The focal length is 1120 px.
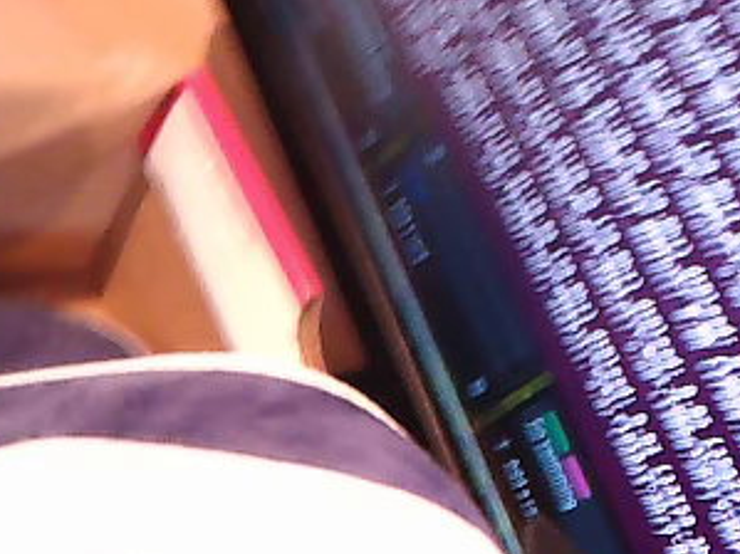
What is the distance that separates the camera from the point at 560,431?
27.7 cm

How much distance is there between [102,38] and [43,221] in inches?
2.42

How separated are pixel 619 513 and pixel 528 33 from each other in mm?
120

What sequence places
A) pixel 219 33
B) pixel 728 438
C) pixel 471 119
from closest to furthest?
pixel 728 438
pixel 471 119
pixel 219 33

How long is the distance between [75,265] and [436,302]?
146 millimetres

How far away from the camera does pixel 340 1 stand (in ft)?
1.100

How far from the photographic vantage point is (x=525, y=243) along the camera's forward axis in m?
0.284

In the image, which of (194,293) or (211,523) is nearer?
(211,523)

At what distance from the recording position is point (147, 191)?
370 millimetres

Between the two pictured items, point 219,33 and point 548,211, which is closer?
point 548,211

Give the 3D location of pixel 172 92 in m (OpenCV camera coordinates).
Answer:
(-0.060, -0.056, 0.352)

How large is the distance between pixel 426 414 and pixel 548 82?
0.096 metres

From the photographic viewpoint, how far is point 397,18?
31.7 centimetres

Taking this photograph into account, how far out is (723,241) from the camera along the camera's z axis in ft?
0.789

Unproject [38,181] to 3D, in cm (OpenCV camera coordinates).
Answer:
(-10.0, -2.9, 35.1)

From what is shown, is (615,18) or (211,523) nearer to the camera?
(211,523)

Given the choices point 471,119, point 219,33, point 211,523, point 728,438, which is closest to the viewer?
point 211,523

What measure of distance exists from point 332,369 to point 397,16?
10.3cm

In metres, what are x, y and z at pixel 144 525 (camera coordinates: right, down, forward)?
(-0.017, 0.019, 0.088)

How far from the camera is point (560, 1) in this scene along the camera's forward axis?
273mm

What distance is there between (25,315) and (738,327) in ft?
0.706

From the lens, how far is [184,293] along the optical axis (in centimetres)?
36.1

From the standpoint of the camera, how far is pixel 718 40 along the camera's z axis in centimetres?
24.0
